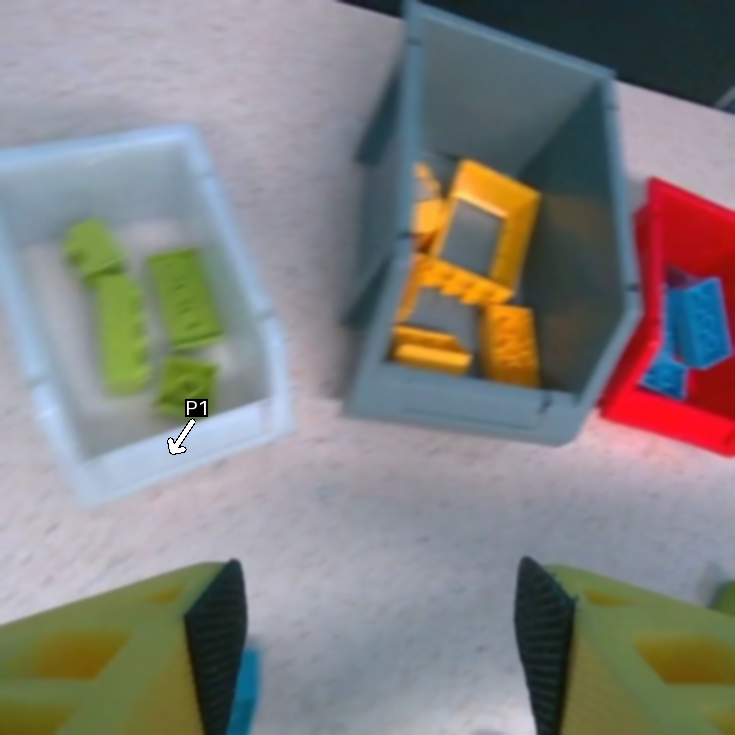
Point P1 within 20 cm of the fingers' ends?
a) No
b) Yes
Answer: a) No
